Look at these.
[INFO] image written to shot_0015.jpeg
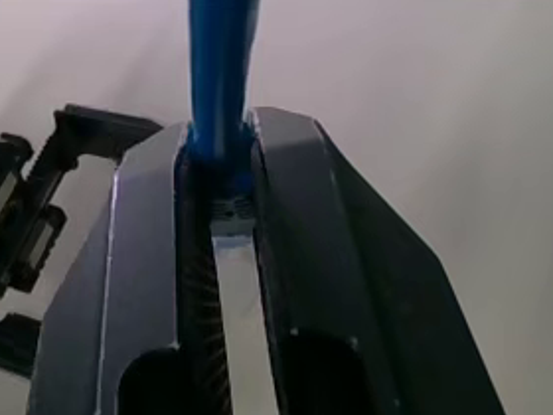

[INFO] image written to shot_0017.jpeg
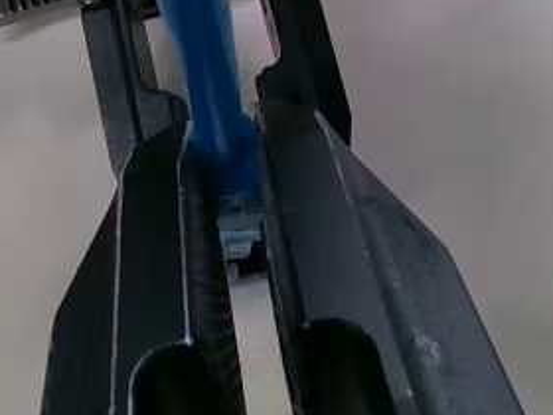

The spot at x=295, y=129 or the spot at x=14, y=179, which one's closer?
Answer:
The spot at x=295, y=129.
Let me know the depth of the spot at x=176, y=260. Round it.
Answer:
7 cm.
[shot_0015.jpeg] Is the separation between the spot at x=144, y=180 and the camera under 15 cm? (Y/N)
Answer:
Y.
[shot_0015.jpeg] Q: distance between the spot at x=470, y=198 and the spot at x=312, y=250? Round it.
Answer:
18 cm.
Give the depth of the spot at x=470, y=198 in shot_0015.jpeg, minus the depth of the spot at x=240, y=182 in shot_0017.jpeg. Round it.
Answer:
15 cm.
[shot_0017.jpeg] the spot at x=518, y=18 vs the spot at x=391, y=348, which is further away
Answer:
The spot at x=518, y=18.
